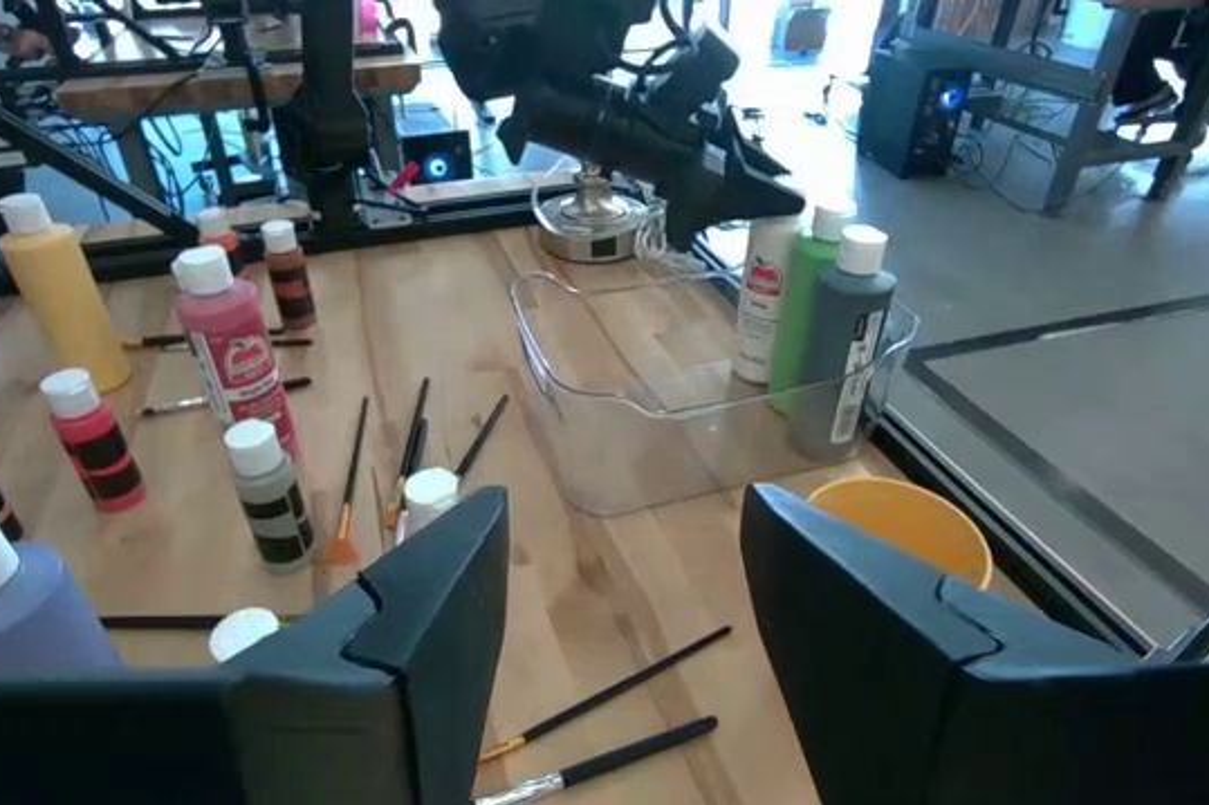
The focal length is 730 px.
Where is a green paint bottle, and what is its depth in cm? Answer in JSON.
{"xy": [817, 245], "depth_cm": 49.1}
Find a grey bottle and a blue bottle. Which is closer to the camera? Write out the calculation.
Grey bottle: pixel (853, 294), depth ≈ 45.0 cm
Blue bottle: pixel (1, 620), depth ≈ 25.7 cm
Depths: 25.7 < 45.0
Closer: blue bottle
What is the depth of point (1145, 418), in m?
1.91
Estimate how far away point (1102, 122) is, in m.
3.13
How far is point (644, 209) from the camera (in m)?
0.82
